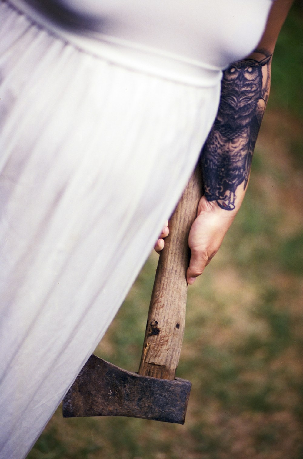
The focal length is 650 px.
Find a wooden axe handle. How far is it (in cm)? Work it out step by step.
Position in the image: (171, 291)
Edges: (155, 377), (197, 166)
Apparent span = √((197 - 155)² + (377 - 166)²) = 215 px
Physical span ≈ 32.1 cm
Distance from the camera = focal length × physical span / apparent span = 650 × 32.1 / 215 = 97.0 cm
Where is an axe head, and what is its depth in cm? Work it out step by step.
Position in the image: (125, 394)
Edges: (70, 388), (187, 400)
Apparent span = √((187 - 70)² + (400 - 388)²) = 118 px
Physical span ≈ 17.8 cm
Distance from the camera = focal length × physical span / apparent span = 650 × 17.8 / 118 = 98.1 cm
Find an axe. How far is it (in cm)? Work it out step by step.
Position in the image: (158, 340)
Edges: (121, 414), (200, 171)
Apparent span = √((200 - 121)² + (414 - 171)²) = 256 px
Physical span ≈ 38.1 cm
Distance from the camera = focal length × physical span / apparent span = 650 × 38.1 / 256 = 96.7 cm
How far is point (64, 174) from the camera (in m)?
0.781
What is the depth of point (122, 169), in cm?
79.2
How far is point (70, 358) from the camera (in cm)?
88.0
